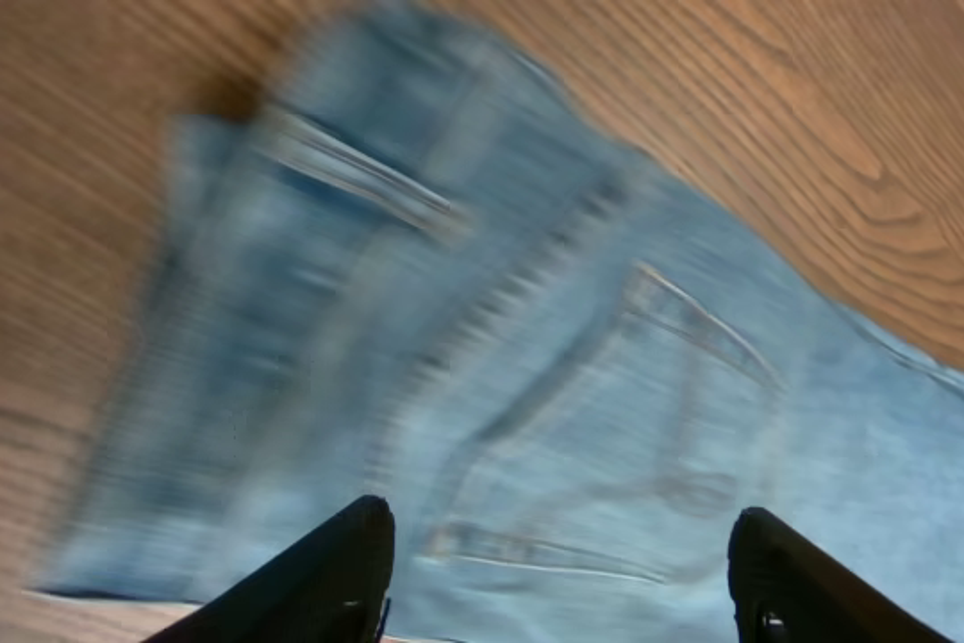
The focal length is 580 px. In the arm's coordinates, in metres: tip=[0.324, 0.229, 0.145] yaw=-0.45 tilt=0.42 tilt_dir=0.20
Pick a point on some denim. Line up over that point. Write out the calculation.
Denim: at (475, 329)
Going straight down, the gripper lands at: (435, 331)
Offset right in the picture ≈ 0.017 m
Offset up in the picture ≈ 0.000 m
Picture right, in the arm's axes = (cos(yaw), sin(yaw)) = (cos(-0.45), sin(-0.45)) = (0.900, -0.435)
Picture up, in the arm's axes = (-sin(yaw), cos(yaw)) = (0.435, 0.900)
Move = offset right · picture right + offset up · picture up = 0.017 · (0.900, -0.435) + 0.000 · (0.435, 0.900) = (0.015, -0.007) m
Goal = tip + move = (0.324, 0.229) + (0.015, -0.007) = (0.339, 0.222) m
Length of the move = √(0.015² + (-0.007)²) = 0.017 m
Lined up already (within 0.02 m)? 0.017 < 0.02, so yes
